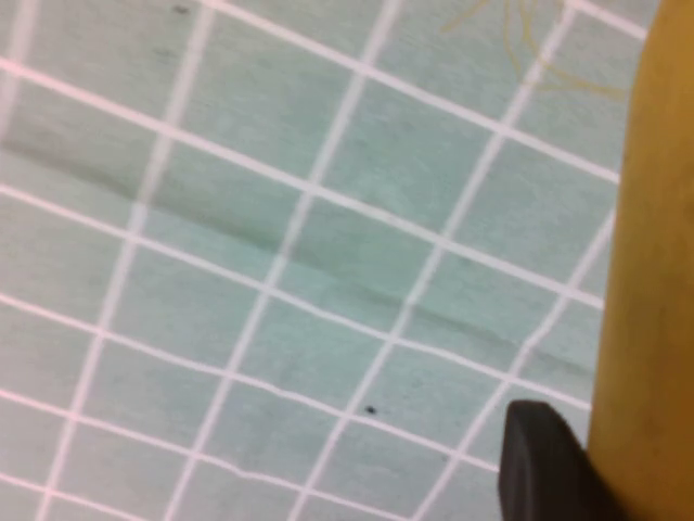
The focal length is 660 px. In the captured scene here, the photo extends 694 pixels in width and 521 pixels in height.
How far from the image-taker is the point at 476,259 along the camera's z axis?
0.735 ft

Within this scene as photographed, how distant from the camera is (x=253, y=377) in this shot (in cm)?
24.5

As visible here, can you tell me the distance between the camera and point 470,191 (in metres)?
0.21

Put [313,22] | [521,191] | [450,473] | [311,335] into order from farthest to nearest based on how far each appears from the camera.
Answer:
[450,473] → [311,335] → [521,191] → [313,22]

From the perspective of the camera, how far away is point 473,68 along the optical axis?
0.20m

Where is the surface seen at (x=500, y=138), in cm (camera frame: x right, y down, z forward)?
(4.9, -4.3, 20.7)

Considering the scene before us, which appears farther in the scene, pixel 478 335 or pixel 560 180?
pixel 478 335

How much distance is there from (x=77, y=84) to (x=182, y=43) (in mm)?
35

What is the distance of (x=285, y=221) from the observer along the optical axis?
218 mm

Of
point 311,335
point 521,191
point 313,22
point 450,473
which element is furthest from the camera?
point 450,473

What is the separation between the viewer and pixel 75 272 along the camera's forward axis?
0.742 feet

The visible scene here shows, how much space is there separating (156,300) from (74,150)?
56 millimetres

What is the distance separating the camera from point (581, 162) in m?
0.21

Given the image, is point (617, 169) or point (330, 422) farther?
point (330, 422)

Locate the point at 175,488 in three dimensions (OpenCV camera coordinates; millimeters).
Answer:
(-69, 87, 269)

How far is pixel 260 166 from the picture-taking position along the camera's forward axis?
21.0 cm

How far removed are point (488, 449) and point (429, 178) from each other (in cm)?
11.5

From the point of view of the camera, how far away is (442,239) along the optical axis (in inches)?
8.70

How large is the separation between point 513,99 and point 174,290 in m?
0.13

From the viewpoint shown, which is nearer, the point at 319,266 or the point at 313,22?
the point at 313,22

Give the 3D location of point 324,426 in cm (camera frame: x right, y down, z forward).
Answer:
(-0.8, 5.9, 25.5)

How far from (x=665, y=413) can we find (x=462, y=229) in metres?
0.14

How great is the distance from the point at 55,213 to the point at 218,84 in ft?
0.23
